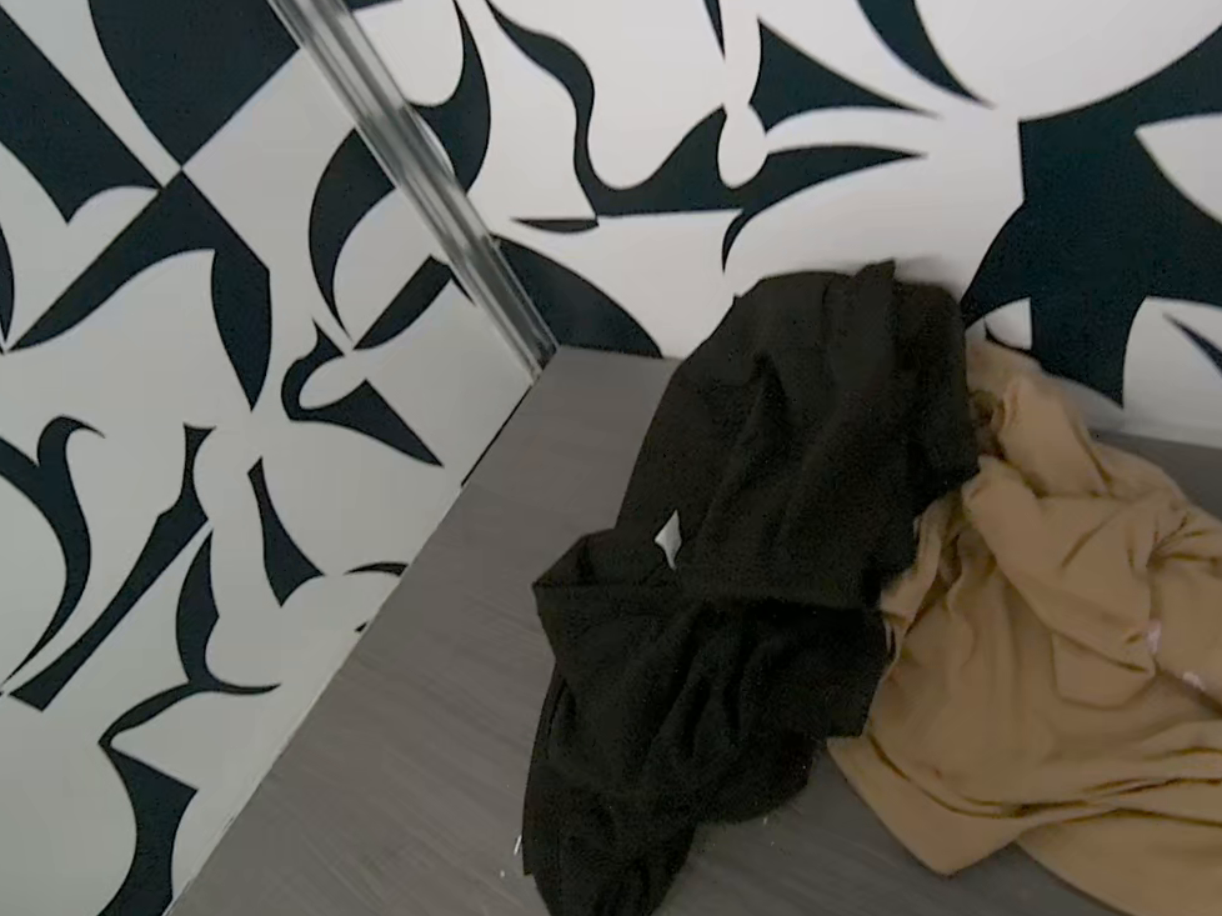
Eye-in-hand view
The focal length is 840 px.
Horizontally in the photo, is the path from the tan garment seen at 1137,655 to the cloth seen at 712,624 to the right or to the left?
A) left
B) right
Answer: A
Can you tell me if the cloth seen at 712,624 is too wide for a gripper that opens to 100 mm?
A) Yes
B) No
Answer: A
